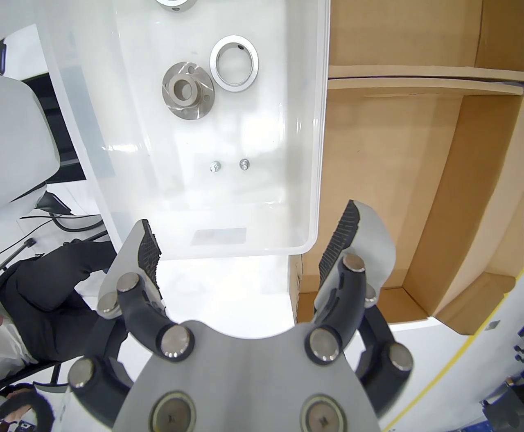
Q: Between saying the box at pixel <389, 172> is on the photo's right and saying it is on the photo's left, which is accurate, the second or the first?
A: The first.
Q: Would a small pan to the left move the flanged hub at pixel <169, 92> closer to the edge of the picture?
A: No.
